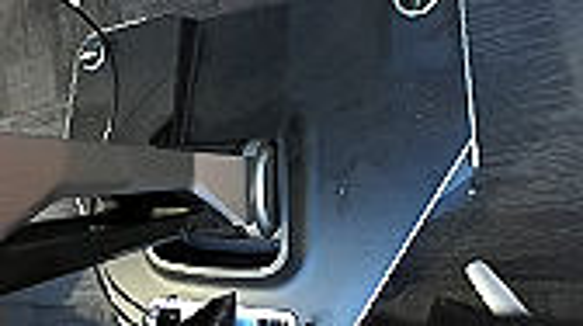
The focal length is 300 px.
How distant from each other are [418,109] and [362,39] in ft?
0.397

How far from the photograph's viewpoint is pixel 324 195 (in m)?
0.387

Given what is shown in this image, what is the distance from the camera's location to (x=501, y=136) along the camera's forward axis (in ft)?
1.930

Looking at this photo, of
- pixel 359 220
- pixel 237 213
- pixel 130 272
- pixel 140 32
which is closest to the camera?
pixel 237 213

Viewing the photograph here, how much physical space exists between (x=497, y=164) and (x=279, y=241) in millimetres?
476

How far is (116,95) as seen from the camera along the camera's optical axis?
20.85 inches

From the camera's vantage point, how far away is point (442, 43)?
1.229 feet

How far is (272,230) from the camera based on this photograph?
0.370 m

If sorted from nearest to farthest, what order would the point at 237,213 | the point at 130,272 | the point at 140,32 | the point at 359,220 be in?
the point at 237,213
the point at 359,220
the point at 130,272
the point at 140,32

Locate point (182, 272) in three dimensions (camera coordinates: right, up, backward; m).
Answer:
(-0.141, -0.148, -0.421)

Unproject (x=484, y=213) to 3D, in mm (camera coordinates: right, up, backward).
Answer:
(390, -92, -586)

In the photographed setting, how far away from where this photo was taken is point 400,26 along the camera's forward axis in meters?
0.393

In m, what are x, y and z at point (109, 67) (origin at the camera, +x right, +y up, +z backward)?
(-0.314, 0.177, -0.545)

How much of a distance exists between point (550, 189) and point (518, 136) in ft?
0.359

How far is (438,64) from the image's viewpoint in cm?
37.2

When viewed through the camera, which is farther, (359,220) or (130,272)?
(130,272)

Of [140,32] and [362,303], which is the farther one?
[140,32]

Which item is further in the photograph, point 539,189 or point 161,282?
point 539,189

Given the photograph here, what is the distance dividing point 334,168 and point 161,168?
22.7 centimetres

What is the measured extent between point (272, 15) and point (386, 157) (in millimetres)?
314

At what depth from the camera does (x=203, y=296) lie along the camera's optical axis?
411 mm

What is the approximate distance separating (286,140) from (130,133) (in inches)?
10.95

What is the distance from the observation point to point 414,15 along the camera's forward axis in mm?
389
